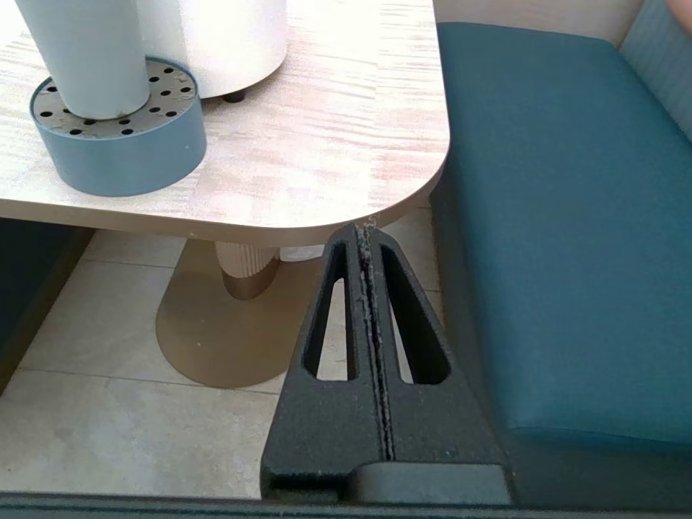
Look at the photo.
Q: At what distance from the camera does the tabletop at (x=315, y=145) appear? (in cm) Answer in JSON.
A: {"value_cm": 37.8}
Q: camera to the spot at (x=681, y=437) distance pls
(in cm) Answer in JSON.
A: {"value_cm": 56.6}
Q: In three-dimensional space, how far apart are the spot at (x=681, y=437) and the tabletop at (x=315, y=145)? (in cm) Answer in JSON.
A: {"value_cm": 55.0}
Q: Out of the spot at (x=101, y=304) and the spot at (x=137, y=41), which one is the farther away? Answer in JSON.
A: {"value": "spot at (x=101, y=304)"}
